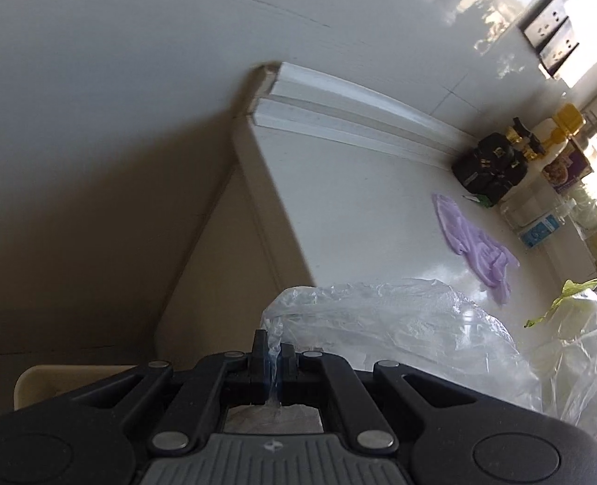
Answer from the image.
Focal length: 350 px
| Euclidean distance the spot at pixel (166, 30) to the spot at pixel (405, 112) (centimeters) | 27.5 |
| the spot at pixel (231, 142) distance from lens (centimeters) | 33.1 |
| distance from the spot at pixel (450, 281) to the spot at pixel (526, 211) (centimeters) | 32.6 |
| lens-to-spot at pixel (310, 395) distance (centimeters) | 9.3 |
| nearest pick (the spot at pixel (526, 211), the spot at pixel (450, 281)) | spot at pixel (450, 281) |
